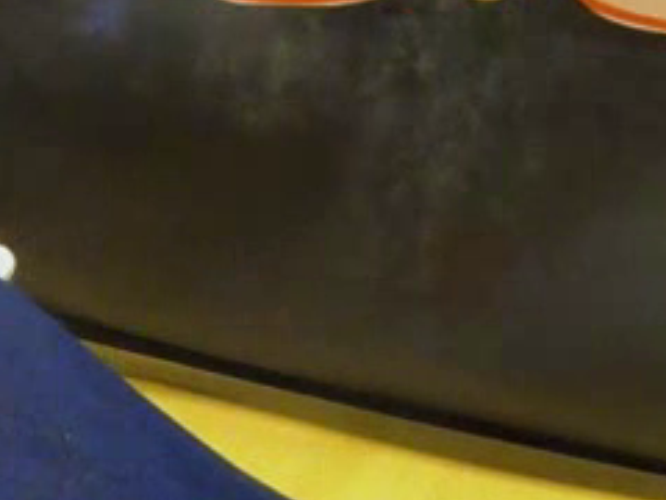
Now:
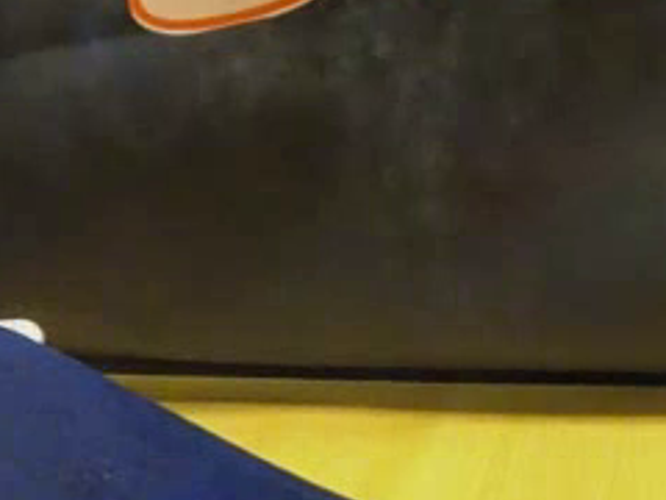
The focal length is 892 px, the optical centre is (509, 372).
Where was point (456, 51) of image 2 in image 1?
[495, 83]
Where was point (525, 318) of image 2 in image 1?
[486, 362]
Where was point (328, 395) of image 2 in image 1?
[274, 403]
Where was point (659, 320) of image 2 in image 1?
[617, 391]
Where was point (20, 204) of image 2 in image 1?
[20, 139]
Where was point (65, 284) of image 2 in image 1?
[41, 229]
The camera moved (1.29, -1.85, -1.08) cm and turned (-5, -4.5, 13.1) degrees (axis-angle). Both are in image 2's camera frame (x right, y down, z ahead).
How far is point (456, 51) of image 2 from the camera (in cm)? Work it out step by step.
Match in image 1: (495, 83)
Lens distortion: too large to triangulate
Depth ≈ 48.4 cm
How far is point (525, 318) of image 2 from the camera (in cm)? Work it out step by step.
Match in image 1: (486, 362)
Lens distortion: too large to triangulate
Depth ≈ 59.2 cm
